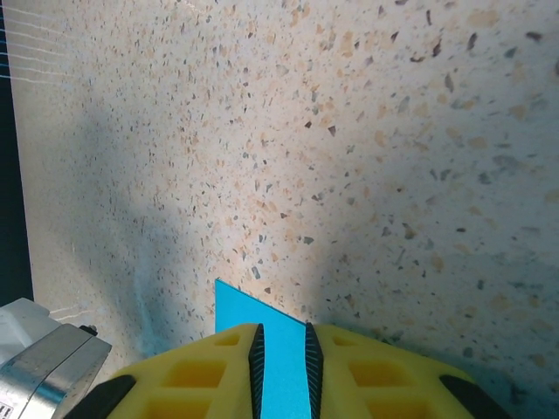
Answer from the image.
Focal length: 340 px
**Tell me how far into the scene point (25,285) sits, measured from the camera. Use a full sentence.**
Point (25,285) appears at a camera distance of 623 millimetres.

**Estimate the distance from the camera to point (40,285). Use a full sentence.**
Relative to the camera, point (40,285) sits at a depth of 517 millimetres.

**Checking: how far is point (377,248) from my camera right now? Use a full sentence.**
The range from the camera to point (377,248) is 82 millimetres.

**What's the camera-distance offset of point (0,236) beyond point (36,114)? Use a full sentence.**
The difference in camera distance, point (0,236) minus point (36,114), is 188 millimetres.

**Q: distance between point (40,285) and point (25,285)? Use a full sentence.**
In the real scene, point (40,285) and point (25,285) are separated by 149 millimetres, point to point.

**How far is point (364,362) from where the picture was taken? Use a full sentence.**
Looking through the camera, point (364,362) is about 69 millimetres away.

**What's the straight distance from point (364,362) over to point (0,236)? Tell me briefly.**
Straight-line distance, point (364,362) to point (0,236): 729 millimetres.

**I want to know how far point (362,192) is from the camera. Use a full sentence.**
In this image, the depth of point (362,192) is roughly 83 millimetres.

